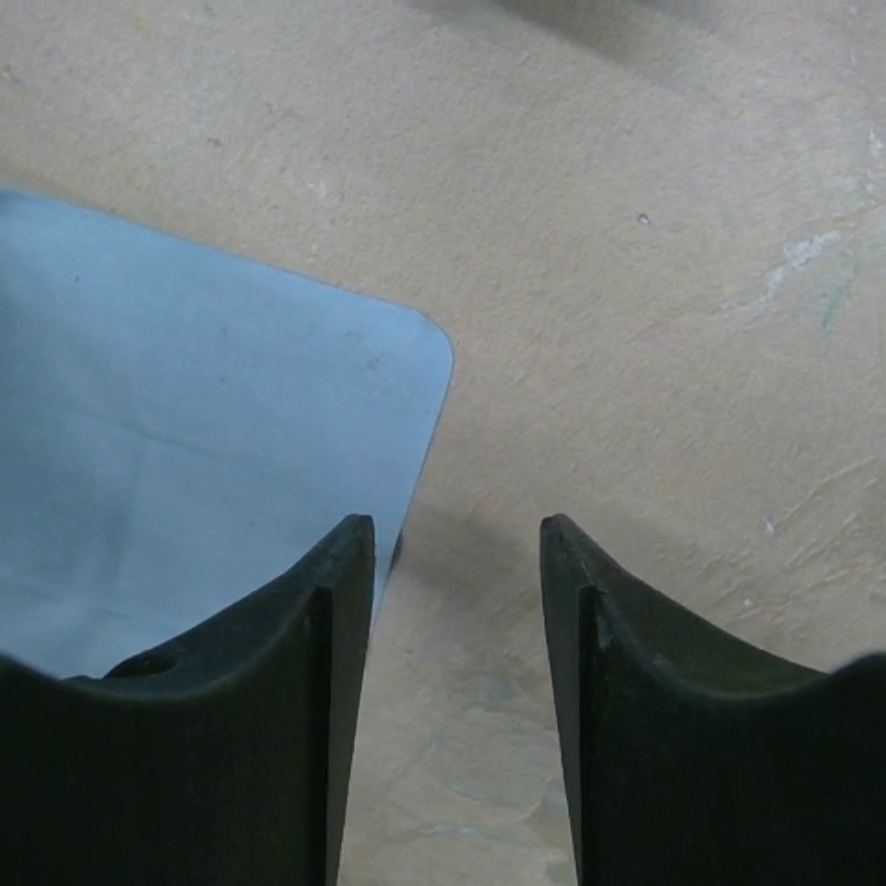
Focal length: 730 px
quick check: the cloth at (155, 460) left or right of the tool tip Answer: Left.
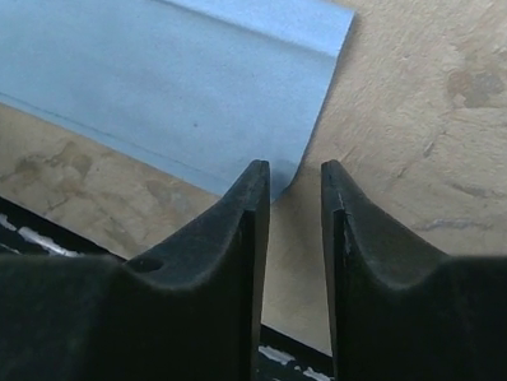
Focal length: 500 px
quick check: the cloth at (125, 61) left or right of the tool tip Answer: Left.
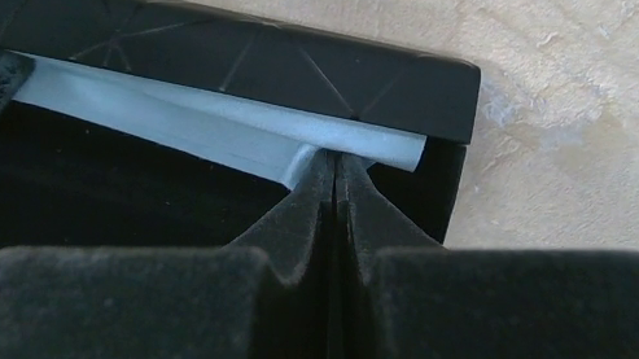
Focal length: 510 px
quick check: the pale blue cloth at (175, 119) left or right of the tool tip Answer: Left.
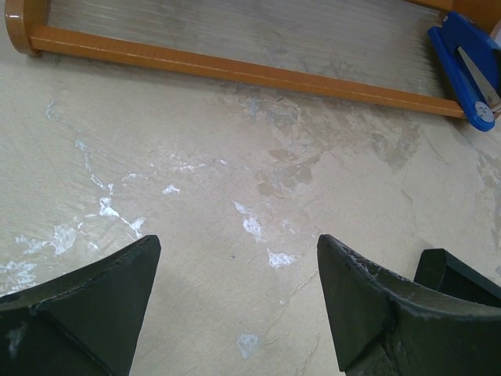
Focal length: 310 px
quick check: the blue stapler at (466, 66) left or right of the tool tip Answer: Right.
